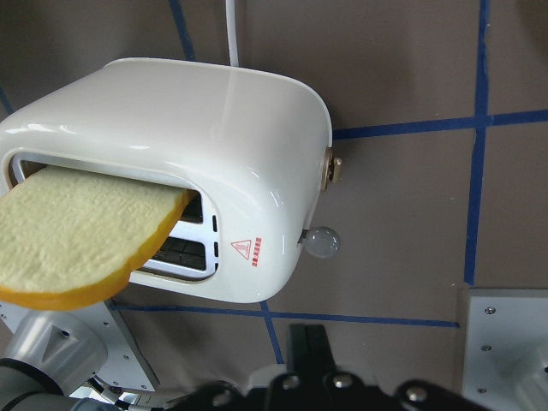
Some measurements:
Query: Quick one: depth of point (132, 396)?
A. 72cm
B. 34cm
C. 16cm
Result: A. 72cm
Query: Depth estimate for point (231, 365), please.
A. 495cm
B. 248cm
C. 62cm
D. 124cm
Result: C. 62cm
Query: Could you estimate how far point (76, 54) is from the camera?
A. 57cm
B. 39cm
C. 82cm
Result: B. 39cm
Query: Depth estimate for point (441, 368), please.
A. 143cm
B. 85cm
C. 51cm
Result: C. 51cm
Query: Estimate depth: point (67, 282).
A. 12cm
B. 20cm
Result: B. 20cm
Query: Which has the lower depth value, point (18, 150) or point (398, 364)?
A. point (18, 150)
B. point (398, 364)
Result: A. point (18, 150)
